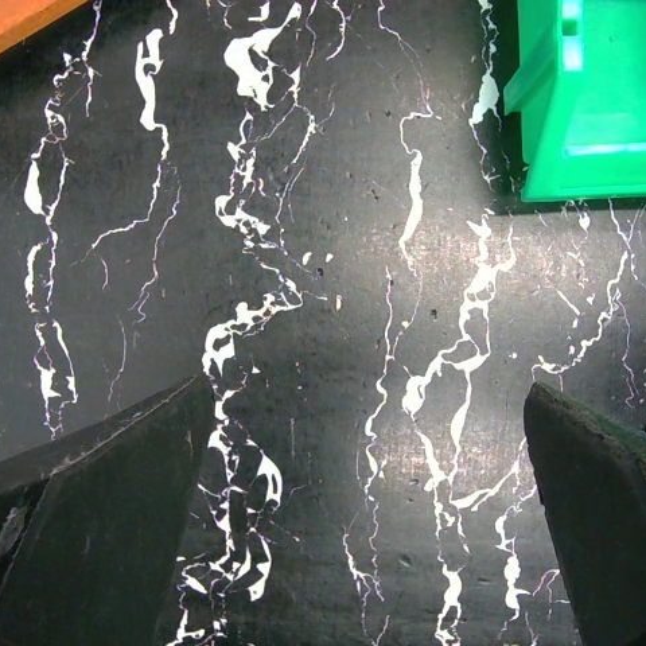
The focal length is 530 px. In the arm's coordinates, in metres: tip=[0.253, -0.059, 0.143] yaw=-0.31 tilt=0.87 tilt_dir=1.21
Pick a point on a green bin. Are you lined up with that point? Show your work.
Green bin: pixel (641, 97)
Spot straight below the gripper: (356, 362)
Offset right in the image ≈ 0.153 m
Offset up in the image ≈ 0.145 m
Image right, in the arm's axes = (cos(yaw), sin(yaw)) = (cos(-0.31), sin(-0.31)) = (0.952, -0.305)
Image up, in the arm's axes = (-sin(yaw), cos(yaw)) = (0.305, 0.952)
Move = offset right · image right + offset up · image up = 0.153 · (0.952, -0.305) + 0.145 · (0.305, 0.952) = (0.190, 0.091) m
Goal = tip + move = (0.253, -0.059) + (0.190, 0.091) = (0.443, 0.032) m
Distance to move = √(0.190² + 0.091²) = 0.211 m
Lined up (within 0.02 m)? 0.211 ≥ 0.02, so no
